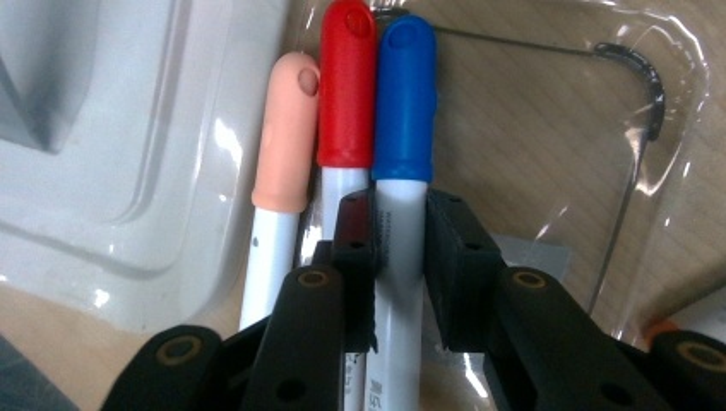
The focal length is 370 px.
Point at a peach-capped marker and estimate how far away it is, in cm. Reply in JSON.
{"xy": [288, 129], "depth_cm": 11.6}
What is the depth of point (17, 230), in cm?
14.4
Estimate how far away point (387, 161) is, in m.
0.092
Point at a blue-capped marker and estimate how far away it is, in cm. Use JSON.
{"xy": [403, 103], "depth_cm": 9.1}
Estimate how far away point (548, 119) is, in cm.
11.7
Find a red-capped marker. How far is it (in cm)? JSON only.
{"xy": [346, 84], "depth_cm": 10.9}
